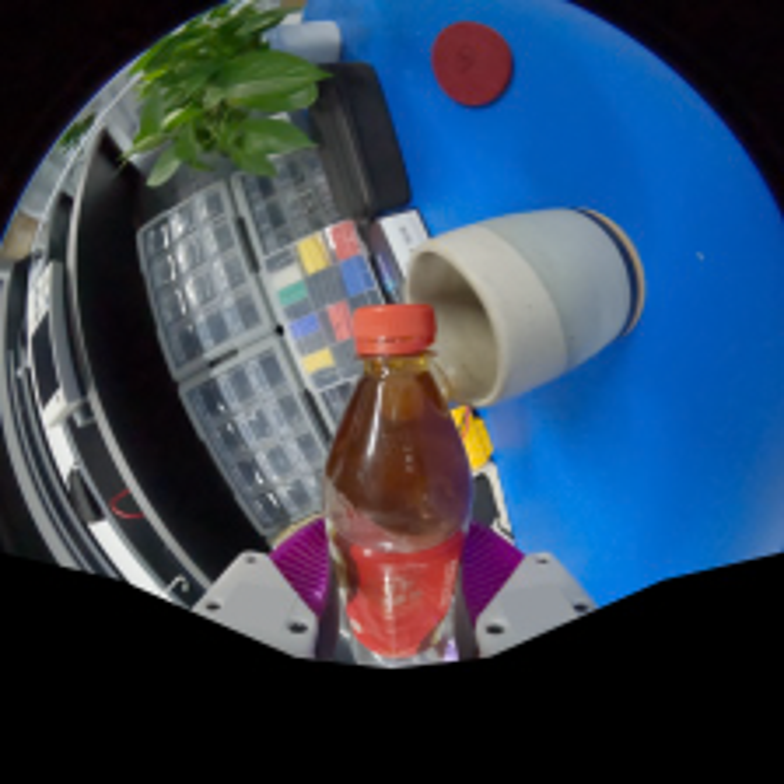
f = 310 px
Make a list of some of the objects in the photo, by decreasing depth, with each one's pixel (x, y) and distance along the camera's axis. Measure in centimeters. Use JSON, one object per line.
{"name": "clear plastic organizer box", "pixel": [250, 411], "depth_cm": 40.6}
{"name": "yellow plastic object", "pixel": [477, 439], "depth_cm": 38.9}
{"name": "yellow plastic object", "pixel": [316, 362], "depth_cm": 38.2}
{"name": "clear plastic organizer box", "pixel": [292, 204], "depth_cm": 38.1}
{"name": "clear plastic organizer box", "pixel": [208, 302], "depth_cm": 36.7}
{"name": "clear plastic organizer box", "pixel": [316, 274], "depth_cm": 35.2}
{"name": "yellow plastic object", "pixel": [313, 253], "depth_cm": 34.5}
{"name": "small white box", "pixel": [393, 239], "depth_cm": 29.3}
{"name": "white cup", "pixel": [523, 302], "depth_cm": 9.2}

